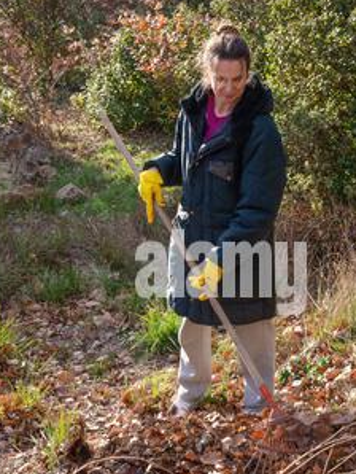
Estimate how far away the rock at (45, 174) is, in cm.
868.8
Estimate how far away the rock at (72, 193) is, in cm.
799.2
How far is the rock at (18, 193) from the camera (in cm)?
792.6
